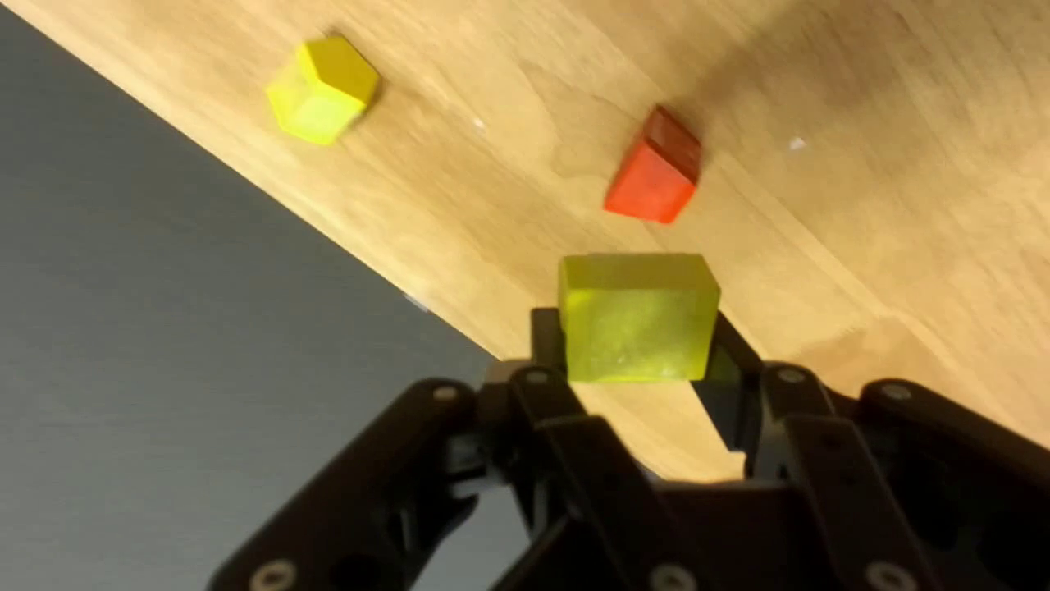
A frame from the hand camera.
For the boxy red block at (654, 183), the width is 3.4 centimeters.
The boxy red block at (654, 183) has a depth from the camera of 26.8 centimeters.
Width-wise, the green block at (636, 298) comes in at 3.9 centimeters.
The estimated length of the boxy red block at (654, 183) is 4.9 centimeters.
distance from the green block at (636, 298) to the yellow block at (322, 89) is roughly 21.0 centimeters
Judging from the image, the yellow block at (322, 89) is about 5.4 centimeters long.
